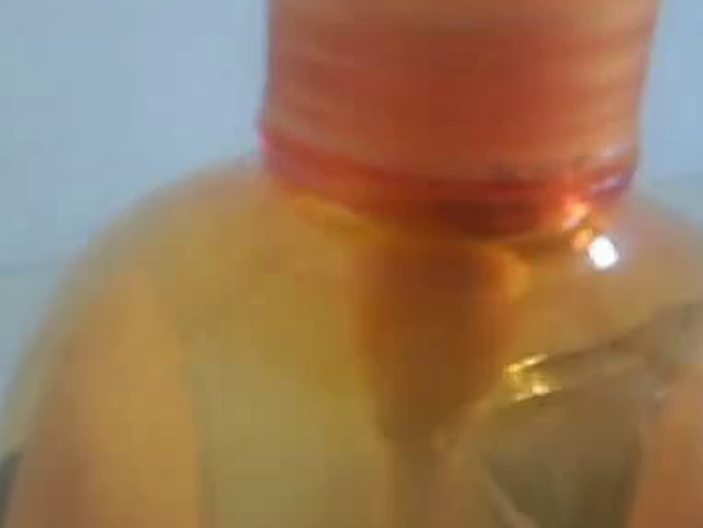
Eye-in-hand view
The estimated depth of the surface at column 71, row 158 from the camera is 55 cm.
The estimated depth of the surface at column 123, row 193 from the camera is 56 cm.
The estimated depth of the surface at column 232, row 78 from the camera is 54 cm.
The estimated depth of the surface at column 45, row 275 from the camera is 58 cm.
